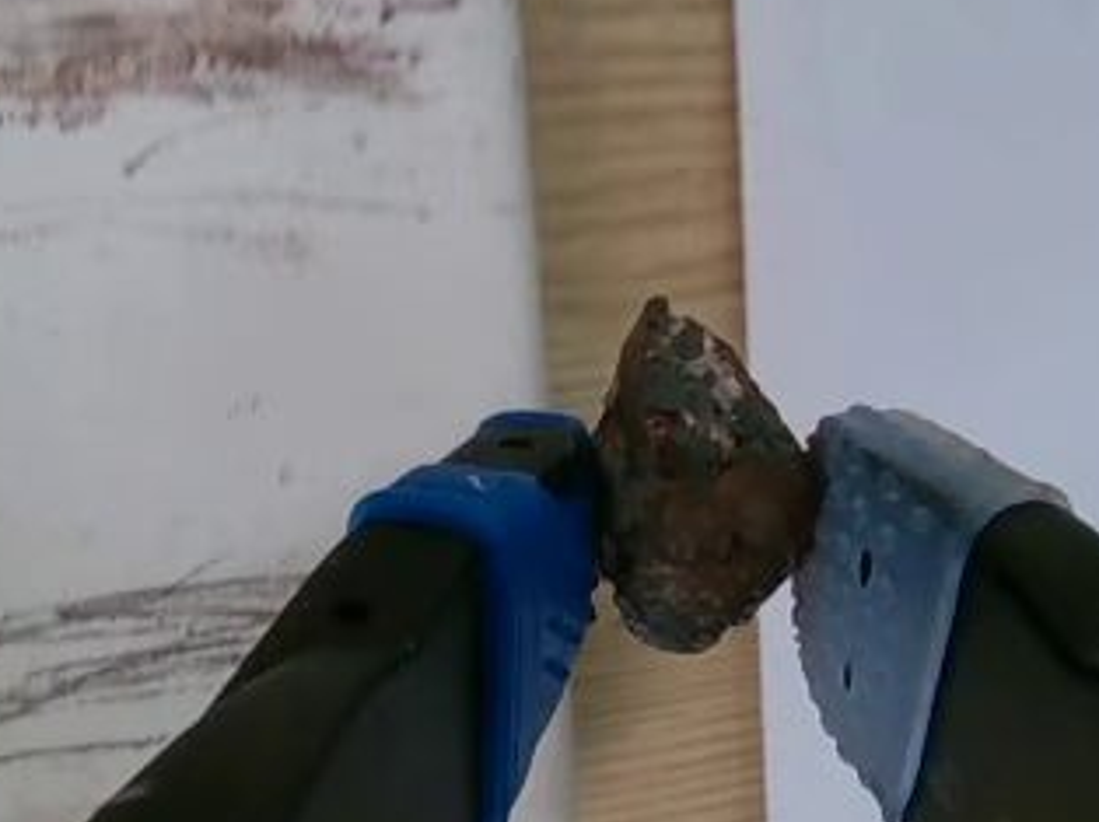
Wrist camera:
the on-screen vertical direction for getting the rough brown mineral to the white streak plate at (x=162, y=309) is up
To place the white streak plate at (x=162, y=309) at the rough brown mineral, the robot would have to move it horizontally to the right in the image.
